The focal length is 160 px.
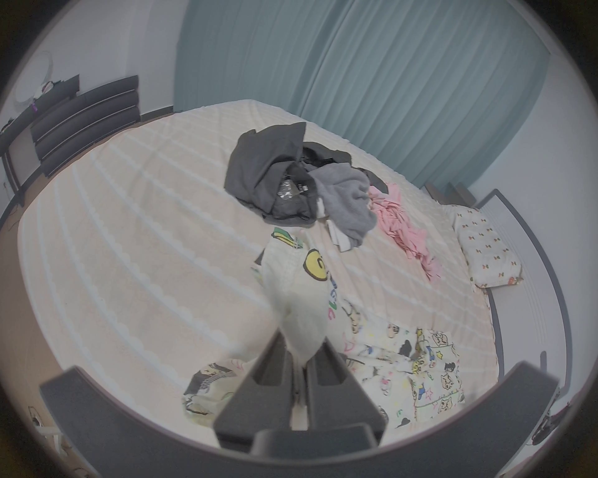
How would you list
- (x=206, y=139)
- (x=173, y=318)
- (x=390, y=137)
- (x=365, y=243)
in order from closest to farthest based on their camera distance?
(x=173, y=318) < (x=365, y=243) < (x=206, y=139) < (x=390, y=137)

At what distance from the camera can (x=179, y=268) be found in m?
0.211

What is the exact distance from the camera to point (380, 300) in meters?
0.303

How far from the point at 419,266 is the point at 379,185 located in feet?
1.081

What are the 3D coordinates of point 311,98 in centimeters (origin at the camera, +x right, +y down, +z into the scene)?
(10.8, -113.2, 104.5)

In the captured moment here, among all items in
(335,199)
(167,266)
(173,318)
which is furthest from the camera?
(335,199)

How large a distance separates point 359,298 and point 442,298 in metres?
0.355

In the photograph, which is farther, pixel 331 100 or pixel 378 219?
pixel 331 100

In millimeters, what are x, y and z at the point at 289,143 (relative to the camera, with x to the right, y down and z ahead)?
(-19, -203, 313)

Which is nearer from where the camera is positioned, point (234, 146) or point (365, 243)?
point (365, 243)

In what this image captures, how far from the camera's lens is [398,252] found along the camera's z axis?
1.397 ft

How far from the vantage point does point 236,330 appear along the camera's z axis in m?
0.195

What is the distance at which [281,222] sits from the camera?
33.0cm

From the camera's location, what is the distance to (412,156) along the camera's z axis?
111.0 cm

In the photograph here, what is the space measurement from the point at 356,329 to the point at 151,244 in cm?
37.1

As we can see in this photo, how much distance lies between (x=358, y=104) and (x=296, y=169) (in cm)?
122.4

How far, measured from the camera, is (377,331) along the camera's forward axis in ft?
0.821

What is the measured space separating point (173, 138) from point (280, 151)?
40.9 centimetres

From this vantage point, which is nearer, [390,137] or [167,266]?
[167,266]

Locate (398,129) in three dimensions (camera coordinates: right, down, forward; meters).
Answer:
(0.800, -0.876, 1.005)

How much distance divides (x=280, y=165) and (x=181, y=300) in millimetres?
282

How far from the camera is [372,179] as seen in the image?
583 millimetres

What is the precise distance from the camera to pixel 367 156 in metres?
0.899
